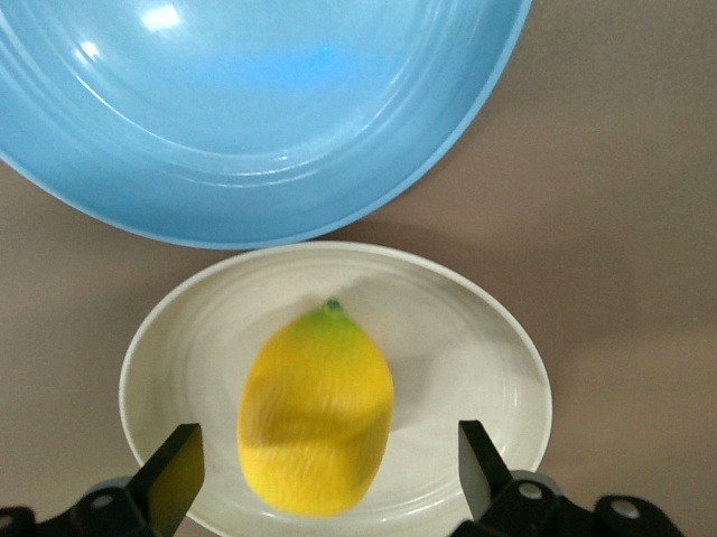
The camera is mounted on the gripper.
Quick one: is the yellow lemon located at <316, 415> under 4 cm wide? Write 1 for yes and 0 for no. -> 0
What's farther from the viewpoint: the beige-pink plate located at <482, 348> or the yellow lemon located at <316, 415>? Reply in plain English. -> The beige-pink plate is deeper.
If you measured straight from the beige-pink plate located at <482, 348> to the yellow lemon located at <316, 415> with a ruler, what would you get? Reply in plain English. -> Looks like 7.7 cm.
